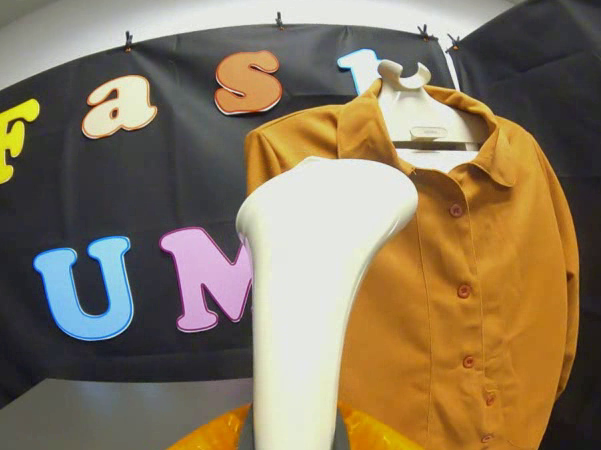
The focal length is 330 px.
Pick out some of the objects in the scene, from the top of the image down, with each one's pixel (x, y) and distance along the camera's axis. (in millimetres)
light blue letter: [362, 64]; 866 mm
beige letter A: [123, 102]; 765 mm
blue letter U: [54, 266]; 770 mm
pink letter M: [201, 266]; 846 mm

